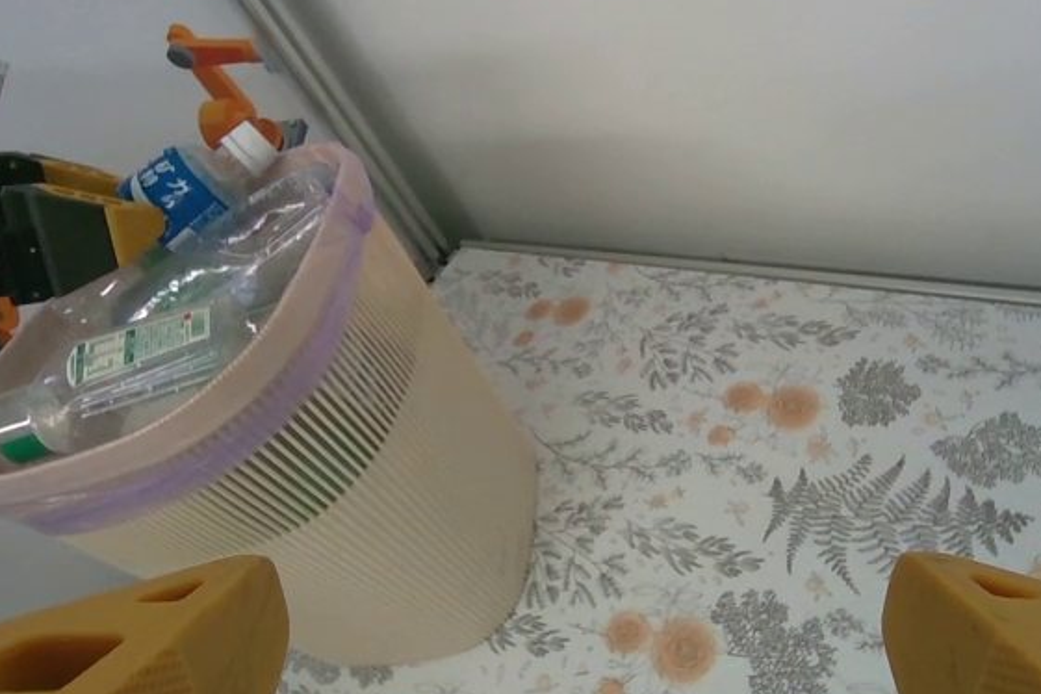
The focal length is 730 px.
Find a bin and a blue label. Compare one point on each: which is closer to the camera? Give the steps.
Bin: at (353, 451), depth ≈ 39.7 cm
Blue label: at (167, 186), depth ≈ 44.0 cm
Compare the depths: 39.7 < 44.0
Closer to the camera: bin
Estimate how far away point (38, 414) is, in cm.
38.9
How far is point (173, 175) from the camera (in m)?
0.439
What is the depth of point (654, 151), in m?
0.692
